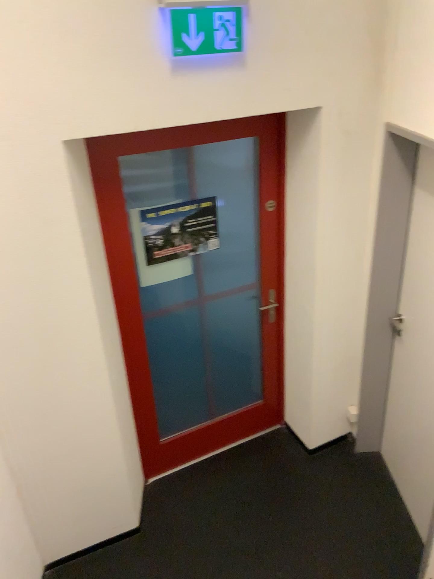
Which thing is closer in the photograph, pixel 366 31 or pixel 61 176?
pixel 61 176

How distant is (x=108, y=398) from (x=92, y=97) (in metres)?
1.34

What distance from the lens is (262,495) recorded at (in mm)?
2822

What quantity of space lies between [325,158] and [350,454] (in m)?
1.87

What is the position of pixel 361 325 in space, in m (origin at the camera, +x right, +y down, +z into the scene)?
(0.84, 0.25, 2.78)

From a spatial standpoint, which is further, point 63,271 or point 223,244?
point 223,244

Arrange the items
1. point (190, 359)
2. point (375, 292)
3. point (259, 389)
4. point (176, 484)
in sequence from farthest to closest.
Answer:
point (190, 359), point (259, 389), point (176, 484), point (375, 292)

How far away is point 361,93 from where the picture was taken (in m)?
2.27

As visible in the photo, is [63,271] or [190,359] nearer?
[63,271]

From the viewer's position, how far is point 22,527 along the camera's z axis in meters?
2.26

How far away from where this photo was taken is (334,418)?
10.0 feet

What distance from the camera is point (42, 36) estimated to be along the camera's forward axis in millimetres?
1587

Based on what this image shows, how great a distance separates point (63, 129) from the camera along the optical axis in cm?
172

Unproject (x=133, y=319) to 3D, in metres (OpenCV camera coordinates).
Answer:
(-0.44, 0.19, 2.56)

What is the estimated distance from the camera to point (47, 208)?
5.91 ft

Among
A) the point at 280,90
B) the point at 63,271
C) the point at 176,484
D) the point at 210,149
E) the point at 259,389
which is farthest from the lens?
the point at 259,389

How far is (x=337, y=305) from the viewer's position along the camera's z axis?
108 inches

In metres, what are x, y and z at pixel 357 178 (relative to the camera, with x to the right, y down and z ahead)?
(0.72, -0.53, 2.45)

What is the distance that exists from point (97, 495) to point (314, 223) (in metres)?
1.77

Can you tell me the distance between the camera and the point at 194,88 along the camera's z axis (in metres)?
1.89

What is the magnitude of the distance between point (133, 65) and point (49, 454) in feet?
5.64

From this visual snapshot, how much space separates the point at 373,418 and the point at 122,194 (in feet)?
6.36

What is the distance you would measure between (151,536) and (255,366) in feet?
3.83
